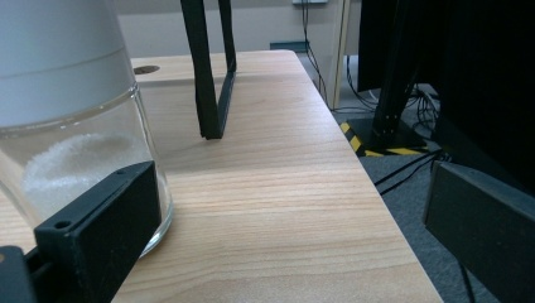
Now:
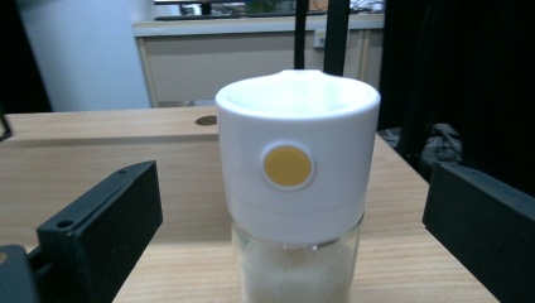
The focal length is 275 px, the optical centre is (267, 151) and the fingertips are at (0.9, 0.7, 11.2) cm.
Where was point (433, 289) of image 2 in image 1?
[280, 214]
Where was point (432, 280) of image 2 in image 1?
[285, 206]
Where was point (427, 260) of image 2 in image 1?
[291, 188]
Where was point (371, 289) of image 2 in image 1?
[216, 215]
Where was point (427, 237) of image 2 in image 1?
[305, 168]
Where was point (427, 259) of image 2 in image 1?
[292, 187]
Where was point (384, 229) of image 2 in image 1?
[263, 161]
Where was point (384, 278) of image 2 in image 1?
[236, 204]
